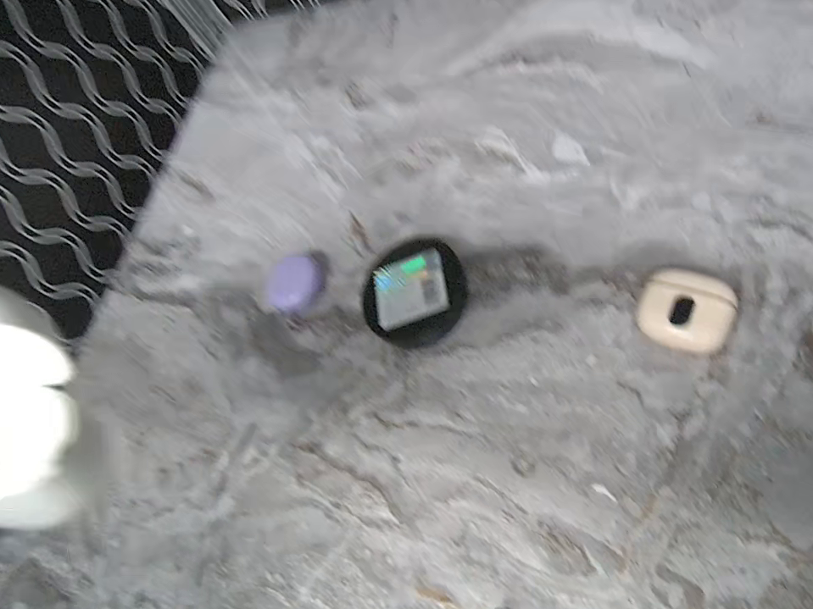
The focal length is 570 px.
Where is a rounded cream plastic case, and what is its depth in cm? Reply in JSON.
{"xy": [686, 305], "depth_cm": 34.4}
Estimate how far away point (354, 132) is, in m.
0.56
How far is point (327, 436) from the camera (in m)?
0.43
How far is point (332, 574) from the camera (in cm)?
38.0
